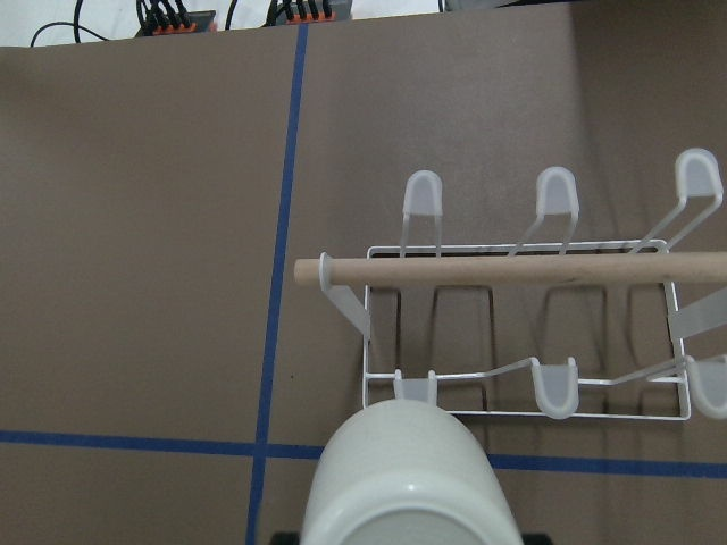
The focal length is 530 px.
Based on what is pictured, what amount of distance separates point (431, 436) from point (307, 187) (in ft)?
1.11

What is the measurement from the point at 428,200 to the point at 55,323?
374 mm

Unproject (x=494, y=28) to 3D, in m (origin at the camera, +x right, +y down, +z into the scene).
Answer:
(0.119, -0.223, 0.483)

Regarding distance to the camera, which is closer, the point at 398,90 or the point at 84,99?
the point at 398,90

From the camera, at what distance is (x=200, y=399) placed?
428 mm

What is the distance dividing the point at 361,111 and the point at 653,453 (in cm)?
36.0

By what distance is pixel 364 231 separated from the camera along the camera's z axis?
17.59 inches

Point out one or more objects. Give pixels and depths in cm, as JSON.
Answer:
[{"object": "cup", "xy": [403, 476], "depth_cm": 14.1}, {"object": "rack", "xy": [524, 392], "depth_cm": 38.9}]

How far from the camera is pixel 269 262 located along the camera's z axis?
17.81 inches

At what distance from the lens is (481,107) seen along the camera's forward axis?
46.3cm

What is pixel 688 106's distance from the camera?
434 mm

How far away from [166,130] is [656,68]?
1.463 feet

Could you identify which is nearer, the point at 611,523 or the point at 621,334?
the point at 611,523

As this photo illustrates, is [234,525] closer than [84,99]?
Yes

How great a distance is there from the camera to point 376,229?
1.461 feet

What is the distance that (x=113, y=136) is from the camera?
0.51 meters

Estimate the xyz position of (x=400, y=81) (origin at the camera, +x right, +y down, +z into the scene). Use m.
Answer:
(0.033, -0.174, 0.483)

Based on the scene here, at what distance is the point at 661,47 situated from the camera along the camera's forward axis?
1.486 feet
